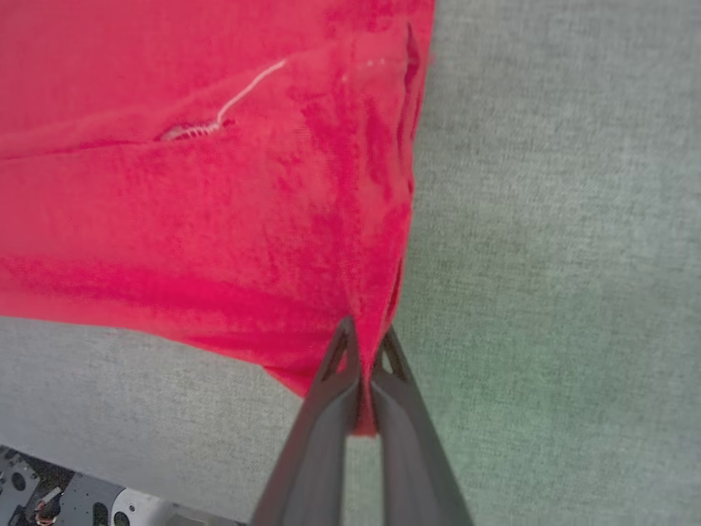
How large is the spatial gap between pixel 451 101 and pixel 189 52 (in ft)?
0.280

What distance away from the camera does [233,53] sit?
11.3 cm

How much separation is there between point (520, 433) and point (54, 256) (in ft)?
0.583

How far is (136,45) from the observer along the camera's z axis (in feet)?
0.395

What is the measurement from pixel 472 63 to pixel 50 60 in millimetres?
147

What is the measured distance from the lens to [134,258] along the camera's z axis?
0.130 meters

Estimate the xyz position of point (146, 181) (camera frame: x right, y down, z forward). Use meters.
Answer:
(-0.069, -0.028, 0.123)

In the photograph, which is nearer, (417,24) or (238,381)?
(417,24)

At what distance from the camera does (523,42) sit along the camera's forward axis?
104mm

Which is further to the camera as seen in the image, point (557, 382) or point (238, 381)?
point (238, 381)

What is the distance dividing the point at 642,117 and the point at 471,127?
0.157ft

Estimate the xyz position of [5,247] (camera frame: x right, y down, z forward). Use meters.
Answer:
(-0.136, -0.006, 0.141)

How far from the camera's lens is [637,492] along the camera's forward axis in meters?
0.109

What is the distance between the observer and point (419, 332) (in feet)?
0.382

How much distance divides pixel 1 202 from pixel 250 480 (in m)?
0.145

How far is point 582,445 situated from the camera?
110 millimetres

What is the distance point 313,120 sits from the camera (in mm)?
108

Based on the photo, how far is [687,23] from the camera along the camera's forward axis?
0.095 m

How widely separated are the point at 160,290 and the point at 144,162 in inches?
1.76

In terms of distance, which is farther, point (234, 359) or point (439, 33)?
point (234, 359)

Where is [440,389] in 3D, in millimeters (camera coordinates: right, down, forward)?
(29, 41, 117)
